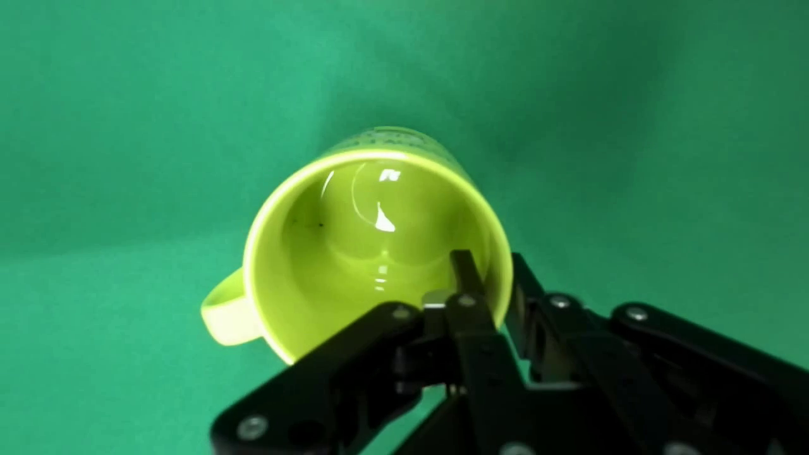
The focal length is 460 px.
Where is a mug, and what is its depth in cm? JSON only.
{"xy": [363, 222], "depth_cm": 23.2}
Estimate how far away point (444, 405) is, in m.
0.09
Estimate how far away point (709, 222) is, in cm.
23.6
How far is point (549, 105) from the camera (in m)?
0.22
